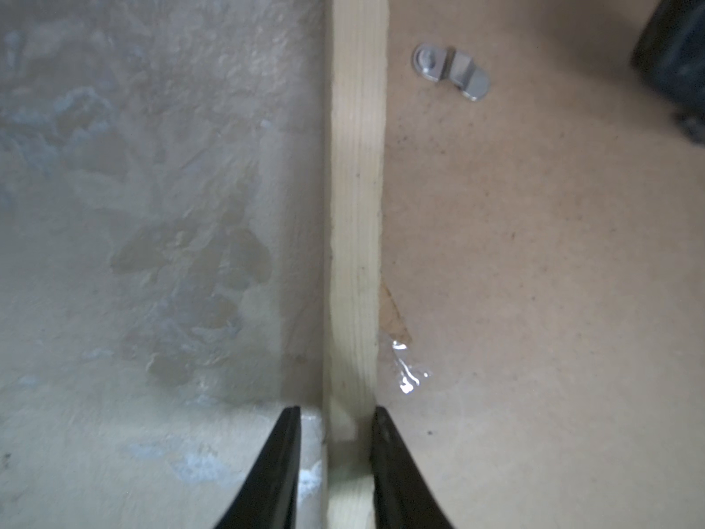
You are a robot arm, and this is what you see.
Please give distance of the surface at <475, 172> from the surface at <115, 445>. (Unit: centimeters)
15.0 cm.
Along the viewing direction, how far away is the surface at <127, 301> in centimeters?
9.1 cm.
how far is the surface at <284, 504> from the surface at <36, 338> in real life
(Unit: centimeters)
9.2 cm.
Is the surface at <36, 338> less than 21 cm away from where the picture was taken?
Yes.
I want the one farther from the camera, the surface at <284, 504> or the surface at <475, 172>.
The surface at <475, 172>.
